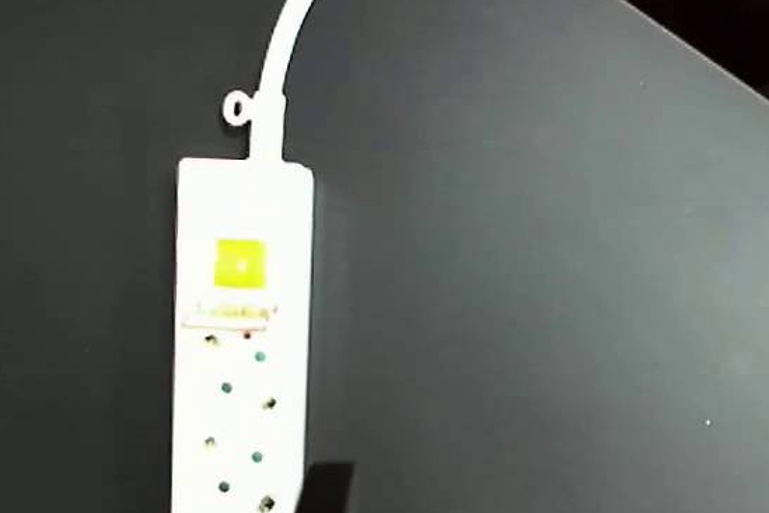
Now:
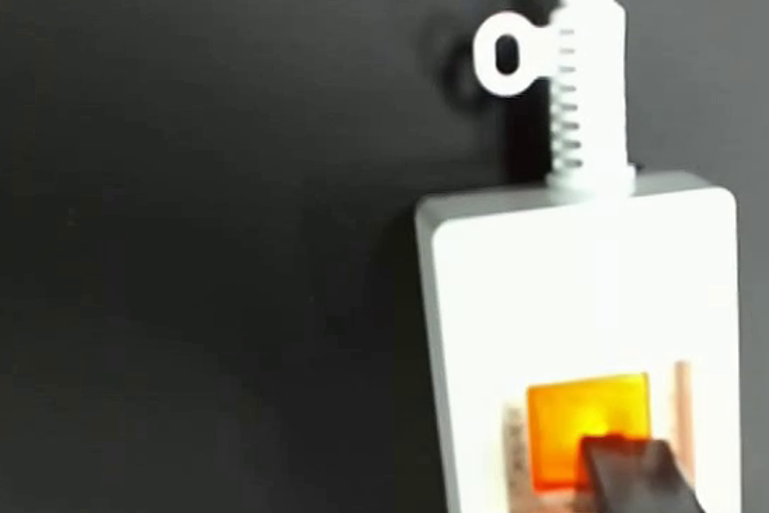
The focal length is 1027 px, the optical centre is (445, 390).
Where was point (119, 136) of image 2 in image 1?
[87, 124]
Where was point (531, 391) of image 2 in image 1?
[218, 240]
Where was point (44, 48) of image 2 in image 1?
[64, 84]
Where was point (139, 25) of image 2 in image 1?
[104, 81]
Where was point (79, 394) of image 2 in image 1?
[47, 233]
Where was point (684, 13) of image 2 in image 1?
[335, 111]
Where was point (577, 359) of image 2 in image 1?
[242, 229]
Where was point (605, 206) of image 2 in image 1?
[259, 167]
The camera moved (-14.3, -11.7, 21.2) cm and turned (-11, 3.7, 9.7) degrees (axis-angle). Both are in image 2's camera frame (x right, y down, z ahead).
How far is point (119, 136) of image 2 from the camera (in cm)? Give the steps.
Same point in image 1: (87, 124)
Lens distortion: small
With the camera's turn undone = (87, 124) rotated by (11, -3.7, -9.7) degrees = (-78, -31)
Parallax in x = -78 − 119 = -197 px
Pixels from centre = -78 − 445 = -523 px
Depth = (focal length × move right − pixels from centre × move ahead) ÷ parallax = (1027 × (-14.3) − (-523) × 21.2) ÷ (-197) = (-14686.1 − (-11087.6)) ÷ (-197) = -3598.5 ÷ (-197) = 18.3 cm
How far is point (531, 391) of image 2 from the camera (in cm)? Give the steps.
Same point in image 1: (218, 240)
Lens distortion: small
With the camera's turn undone = (218, 240) rotated by (11, -3.7, -9.7) degrees = (95, 76)
Parallax in x = 95 − 531 = -436 px
Pixels from centre = 95 − 445 = -350 px
Depth = (focal length × move right − pixels from centre × move ahead) ÷ parallax = (1027 × (-14.3) − (-350) × 21.2) ÷ (-436) = (-14686.1 − (-7420)) ÷ (-436) = -7266.1 ÷ (-436) = 16.7 cm
